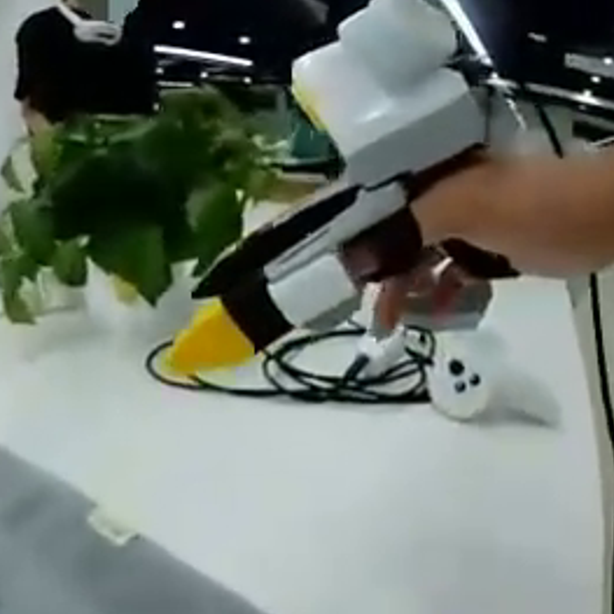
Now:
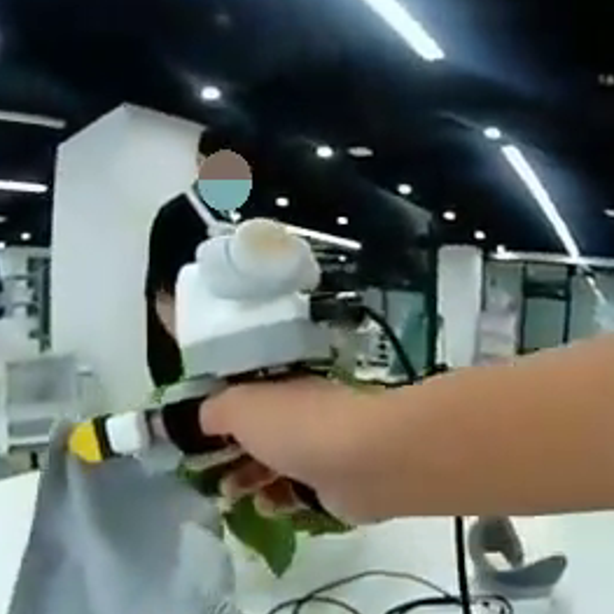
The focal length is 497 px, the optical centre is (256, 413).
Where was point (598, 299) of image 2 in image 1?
[519, 123]
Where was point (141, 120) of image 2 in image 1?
out of view
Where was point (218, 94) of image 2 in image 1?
out of view
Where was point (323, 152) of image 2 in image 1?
out of view
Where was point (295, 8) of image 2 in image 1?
out of view
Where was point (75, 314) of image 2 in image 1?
out of view
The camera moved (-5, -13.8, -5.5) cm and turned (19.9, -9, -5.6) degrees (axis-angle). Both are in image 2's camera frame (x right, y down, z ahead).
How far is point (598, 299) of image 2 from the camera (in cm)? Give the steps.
In image 1: (519, 123)
Lens distortion: too large to triangulate
Depth by eye ~ 473.4 cm
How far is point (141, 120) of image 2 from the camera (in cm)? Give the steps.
In image 1: out of view, so can't triangulate
Depth by eye ~ 296.7 cm
